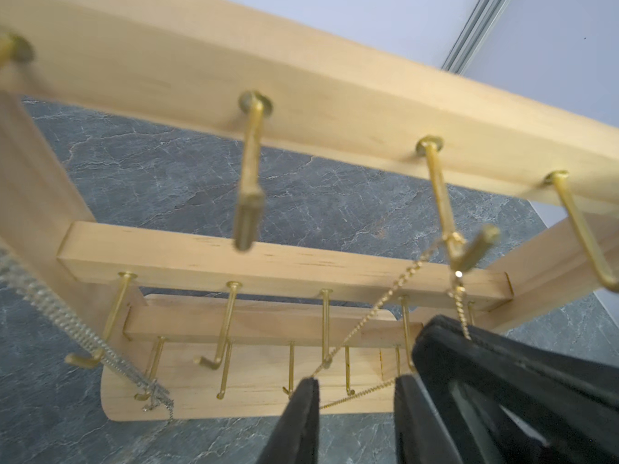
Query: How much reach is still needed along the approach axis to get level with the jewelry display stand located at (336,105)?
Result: 0.8 cm
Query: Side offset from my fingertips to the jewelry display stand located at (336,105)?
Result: Left 0.3 cm
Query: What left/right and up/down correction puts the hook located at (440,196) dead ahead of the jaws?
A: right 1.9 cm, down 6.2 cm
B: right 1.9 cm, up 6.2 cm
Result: B
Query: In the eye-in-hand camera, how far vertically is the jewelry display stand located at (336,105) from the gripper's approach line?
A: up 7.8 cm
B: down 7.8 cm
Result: A
